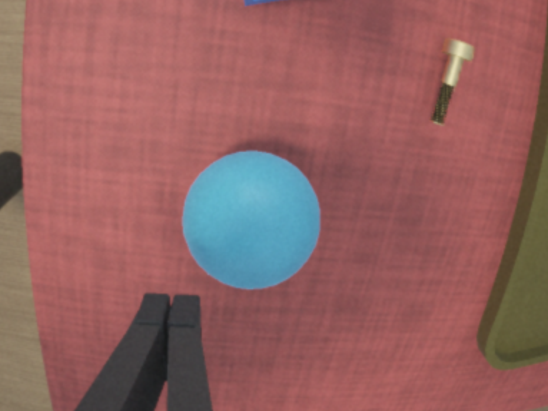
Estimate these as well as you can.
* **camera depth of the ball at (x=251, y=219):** 0.15 meters
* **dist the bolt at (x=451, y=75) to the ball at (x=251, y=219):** 0.11 meters
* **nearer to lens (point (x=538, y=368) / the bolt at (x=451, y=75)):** The bolt at (x=451, y=75)
